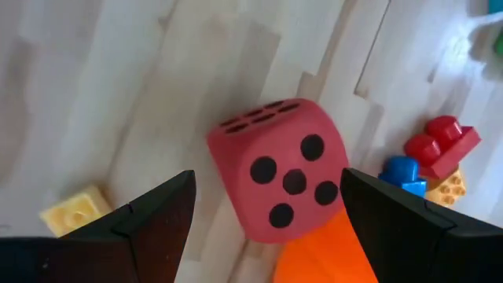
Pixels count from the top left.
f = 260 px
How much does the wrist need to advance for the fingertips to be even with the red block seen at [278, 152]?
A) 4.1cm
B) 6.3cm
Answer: A) 4.1cm
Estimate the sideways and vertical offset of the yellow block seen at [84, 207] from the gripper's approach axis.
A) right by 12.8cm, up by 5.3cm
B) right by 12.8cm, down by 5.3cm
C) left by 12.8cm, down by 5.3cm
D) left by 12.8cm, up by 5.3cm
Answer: C) left by 12.8cm, down by 5.3cm
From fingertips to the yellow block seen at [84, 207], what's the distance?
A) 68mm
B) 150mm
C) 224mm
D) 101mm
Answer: B) 150mm
